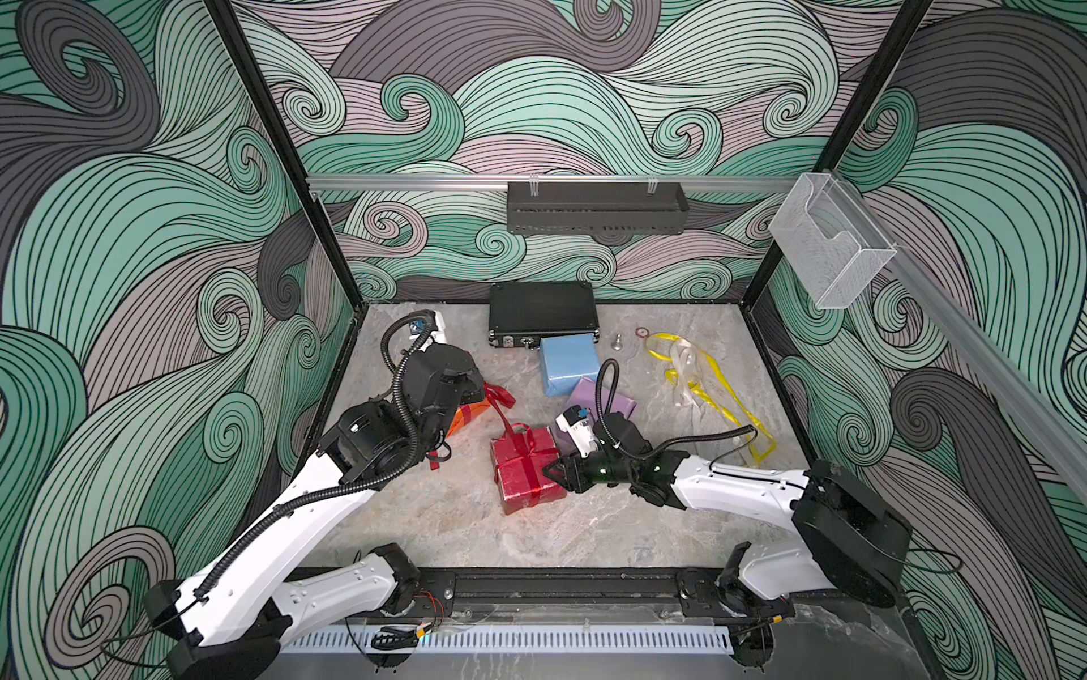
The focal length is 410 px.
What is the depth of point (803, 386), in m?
1.040
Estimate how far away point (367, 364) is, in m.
1.092
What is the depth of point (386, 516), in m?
0.842
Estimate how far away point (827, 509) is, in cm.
43.8
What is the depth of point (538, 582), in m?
0.780
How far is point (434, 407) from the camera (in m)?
0.465
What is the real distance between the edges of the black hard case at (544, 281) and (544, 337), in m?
0.202
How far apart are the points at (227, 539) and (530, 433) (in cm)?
59.0
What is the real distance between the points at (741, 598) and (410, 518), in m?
0.611
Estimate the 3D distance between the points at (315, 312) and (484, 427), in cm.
53.0
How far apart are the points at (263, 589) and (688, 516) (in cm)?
74.1
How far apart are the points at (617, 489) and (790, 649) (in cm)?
37.8
